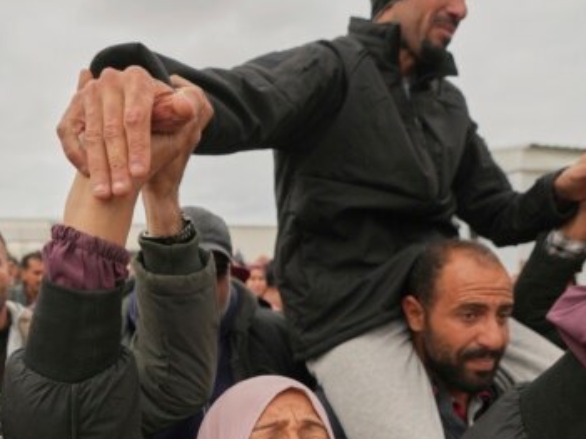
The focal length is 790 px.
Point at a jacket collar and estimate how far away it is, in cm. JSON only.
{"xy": [391, 47], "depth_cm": 115.5}
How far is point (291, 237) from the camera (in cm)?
120.3
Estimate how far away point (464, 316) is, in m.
1.216
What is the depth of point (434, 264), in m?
1.205
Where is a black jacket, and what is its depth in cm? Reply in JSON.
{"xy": [356, 169], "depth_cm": 112.2}
